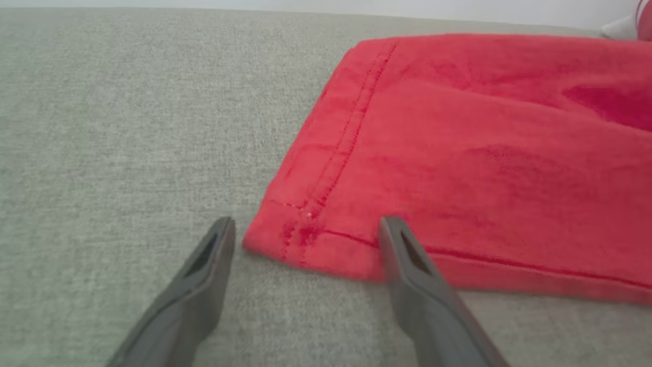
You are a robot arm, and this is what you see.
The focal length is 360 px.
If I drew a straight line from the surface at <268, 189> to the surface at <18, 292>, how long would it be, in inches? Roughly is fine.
3 inches
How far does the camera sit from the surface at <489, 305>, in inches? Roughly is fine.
4 inches
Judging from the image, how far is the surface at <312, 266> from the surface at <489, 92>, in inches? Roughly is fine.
5 inches
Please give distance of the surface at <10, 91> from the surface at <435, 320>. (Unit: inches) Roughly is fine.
7 inches
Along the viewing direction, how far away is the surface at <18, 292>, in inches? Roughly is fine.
3 inches
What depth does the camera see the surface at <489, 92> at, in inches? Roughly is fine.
6 inches
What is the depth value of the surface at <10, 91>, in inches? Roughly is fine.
5 inches
